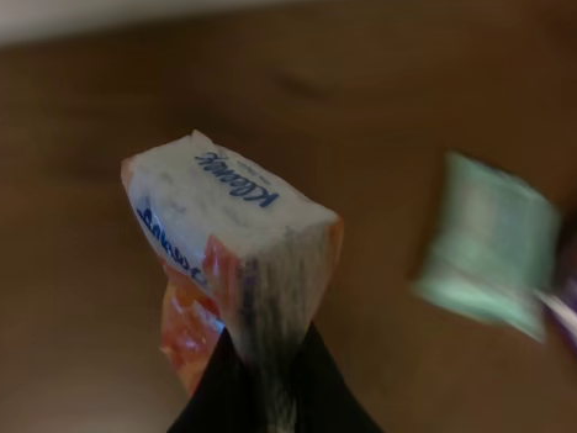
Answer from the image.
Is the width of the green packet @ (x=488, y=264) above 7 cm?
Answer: Yes
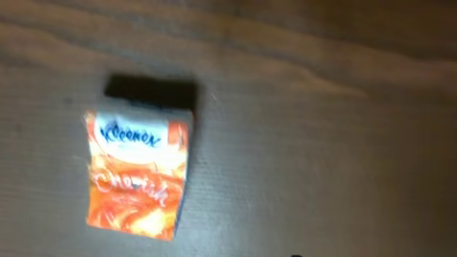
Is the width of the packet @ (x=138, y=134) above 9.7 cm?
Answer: No
